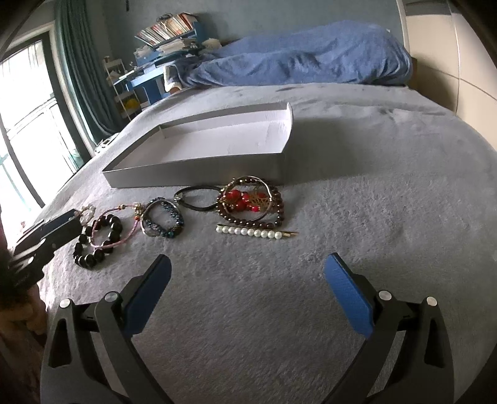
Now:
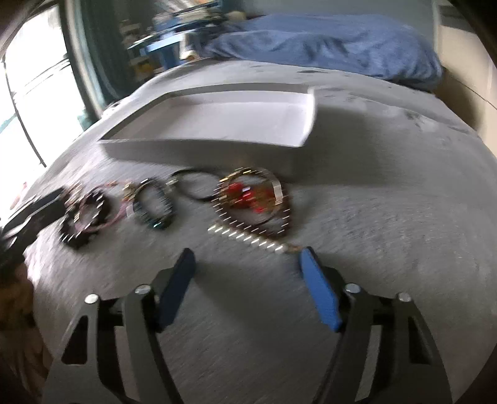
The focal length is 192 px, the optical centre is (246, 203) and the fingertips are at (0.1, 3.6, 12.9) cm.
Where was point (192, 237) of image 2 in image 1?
[202, 239]
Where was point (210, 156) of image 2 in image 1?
[208, 172]
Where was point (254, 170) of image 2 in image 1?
[246, 178]
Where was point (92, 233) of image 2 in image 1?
[107, 250]
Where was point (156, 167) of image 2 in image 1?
[159, 189]
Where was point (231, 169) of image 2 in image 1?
[227, 182]
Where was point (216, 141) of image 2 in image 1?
[210, 158]
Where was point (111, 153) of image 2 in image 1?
[114, 183]
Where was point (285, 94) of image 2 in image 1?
[266, 113]
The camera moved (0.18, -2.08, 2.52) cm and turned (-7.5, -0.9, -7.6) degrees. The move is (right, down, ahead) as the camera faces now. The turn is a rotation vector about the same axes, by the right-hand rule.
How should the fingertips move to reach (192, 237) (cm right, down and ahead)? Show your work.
Match in image 1: (202, 239)
Lens distortion: small
With the camera's turn undone = (202, 239) rotated by (7.5, 0.9, 7.6) degrees = (203, 208)
Disparity in y = 208 - 237 = -29 px
Pixels from centre = 208 - 203 = 5 px
Depth = (focal length * move down - pixels from centre * move ahead) / disparity = (192 * (-2.08) - 5 * 2.52) / (-29) = (-399.36 - 12.6) / (-29) = -411.96 / (-29) = 14.2 cm
Right of the camera ~ -4.2 cm
Down from the camera ~ 2.6 cm
Offset = (right, down, depth) - fingertips = (-4.2, 2.6, 14.2) - (0.1, 3.6, 12.9) = (-4.3, -1.0, 1.3) cm
Is that point where the fingertips would close? no
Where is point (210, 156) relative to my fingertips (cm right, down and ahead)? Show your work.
Match in image 1: (208, 172)
Lens distortion: small
With the camera's turn undone = (208, 172) rotated by (7.5, 0.9, 7.6) degrees = (216, 141)
Disparity in y = 141 - 156 = -15 px
Pixels from centre = 141 - 203 = -62 px
Depth = (focal length * move down - pixels from centre * move ahead) / disparity = (192 * (-2.08) - (-62) * 2.52) / (-15) = (-399.36 - (-156.24)) / (-15) = -243.12 / (-15) = 16.2 cm
Right of the camera ~ -3.1 cm
Down from the camera ~ -4.2 cm
Offset = (right, down, depth) - fingertips = (-3.1, -4.2, 16.2) - (0.1, 3.6, 12.9) = (-3.2, -7.8, 3.3) cm
Is that point where the fingertips would close? no
